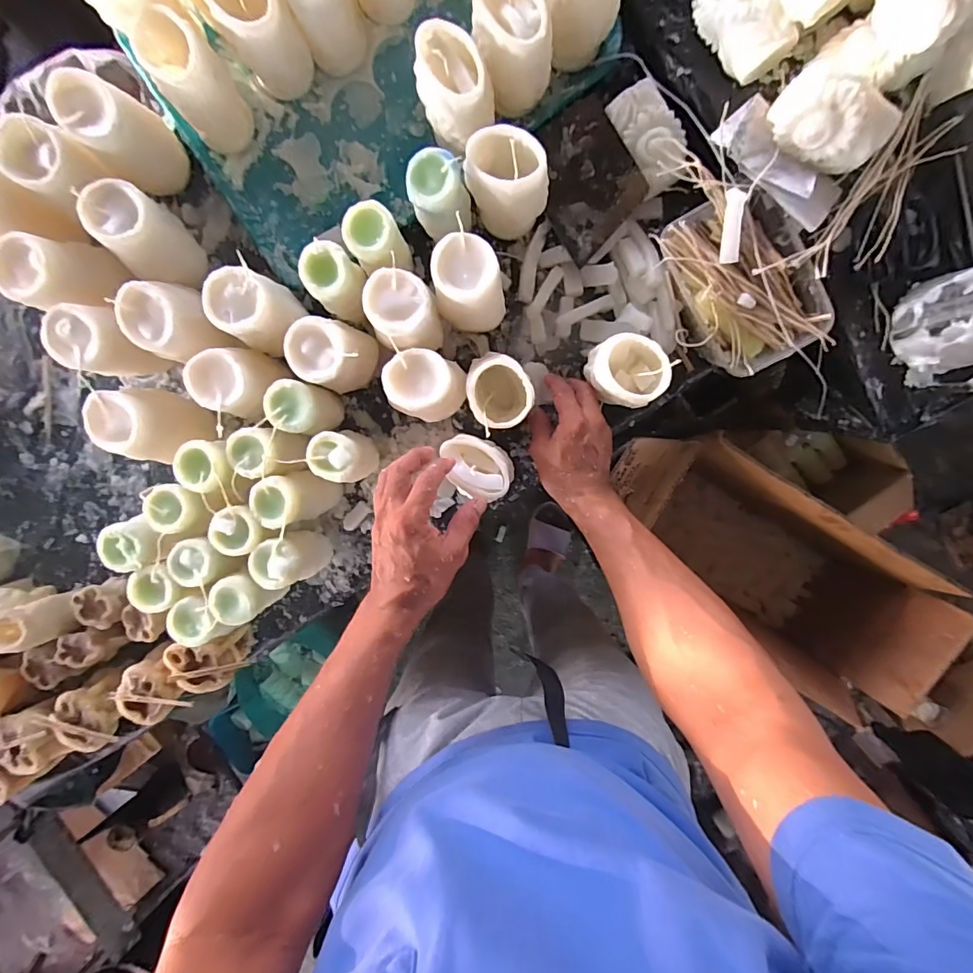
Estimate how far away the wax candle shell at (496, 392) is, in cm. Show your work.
Edges: (500, 353), (500, 430)
Physical size ≈ 8.1 cm
Size in the image = 430 - 353 = 77 px
Focal length ≈ 470 px
Distance = focal length × physical size / size in the image = 470 × 8.1 / 77 = 49.4 cm
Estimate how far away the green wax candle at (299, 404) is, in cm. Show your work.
Edges: (263, 397), (342, 421)
Physical size ≈ 8.9 cm
Size in the image = √((342 - 263)² + (421 - 397)²) = 83 px
Distance = focal length × physical size / size in the image = 470 × 8.9 / 83 = 50.4 cm
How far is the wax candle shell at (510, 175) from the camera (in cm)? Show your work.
Edges: (507, 124), (507, 240)
Physical size ≈ 11.5 cm
Size in the image = 240 - 124 = 116 px
Distance = focal length × physical size / size in the image = 470 × 11.5 / 116 = 46.6 cm
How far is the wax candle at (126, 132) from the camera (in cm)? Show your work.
Edges: (46, 82), (189, 181)
Physical size ≈ 17.2 cm
Size in the image = √((189 - 46)² + (181 - 82)²) = 174 px
Distance = focal length × physical size / size in the image = 470 × 17.2 / 174 = 46.5 cm
